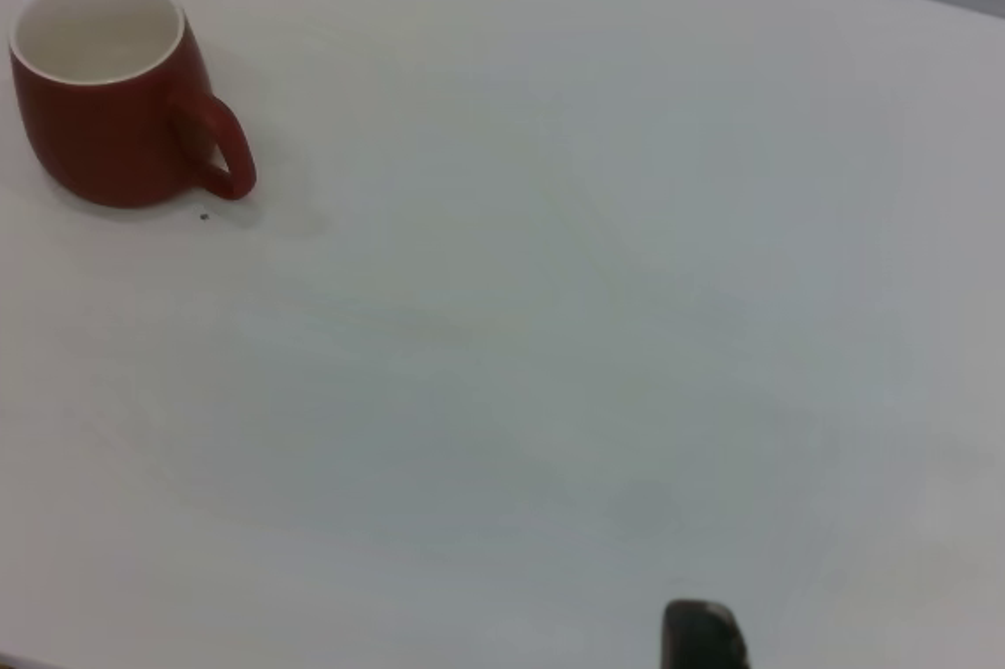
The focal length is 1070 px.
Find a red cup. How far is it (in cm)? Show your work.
Pixel: (125, 118)
Edge pixels: (33, 148), (203, 63)
Span in pixels = √((203 - 33)² + (148 - 63)²) = 190 px
Actual span ≈ 9.4 cm
Depth = focal length × actual span / span in pixels = 1070 × 9.4 / 190 = 52.9 cm
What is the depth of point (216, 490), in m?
0.493
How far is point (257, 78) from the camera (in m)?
0.626
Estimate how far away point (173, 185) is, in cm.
55.9
